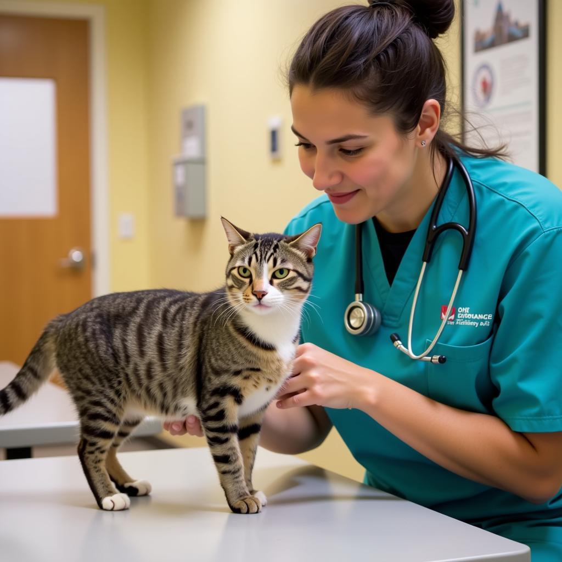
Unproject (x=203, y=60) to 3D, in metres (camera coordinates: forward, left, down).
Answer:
(3.88, 0.41, -1.17)

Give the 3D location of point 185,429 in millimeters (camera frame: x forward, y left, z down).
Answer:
(1277, 166, 259)

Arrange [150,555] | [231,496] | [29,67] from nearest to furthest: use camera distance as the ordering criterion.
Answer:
[150,555] → [231,496] → [29,67]

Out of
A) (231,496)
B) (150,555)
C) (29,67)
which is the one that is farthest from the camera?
(29,67)

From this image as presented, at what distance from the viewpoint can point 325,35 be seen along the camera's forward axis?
4.02ft

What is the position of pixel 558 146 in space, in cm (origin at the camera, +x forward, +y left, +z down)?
(193, -73, -36)

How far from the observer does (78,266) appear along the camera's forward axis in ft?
15.0

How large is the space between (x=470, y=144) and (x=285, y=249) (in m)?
0.66

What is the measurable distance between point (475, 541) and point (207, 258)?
9.83ft

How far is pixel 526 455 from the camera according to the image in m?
1.15

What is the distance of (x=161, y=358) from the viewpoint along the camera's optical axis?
4.03 feet

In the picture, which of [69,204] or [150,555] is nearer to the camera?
[150,555]

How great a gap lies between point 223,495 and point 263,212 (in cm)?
221

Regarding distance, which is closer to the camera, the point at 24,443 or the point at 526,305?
the point at 526,305

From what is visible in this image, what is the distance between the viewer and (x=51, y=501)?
1154mm

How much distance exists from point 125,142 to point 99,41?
0.62m

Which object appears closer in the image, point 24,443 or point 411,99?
point 411,99

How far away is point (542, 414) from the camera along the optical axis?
1132 millimetres

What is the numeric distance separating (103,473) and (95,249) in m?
3.57

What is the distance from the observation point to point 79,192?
4.56 meters

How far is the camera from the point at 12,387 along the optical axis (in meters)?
1.29

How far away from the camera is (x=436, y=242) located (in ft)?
4.34

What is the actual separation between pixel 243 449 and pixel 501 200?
62cm
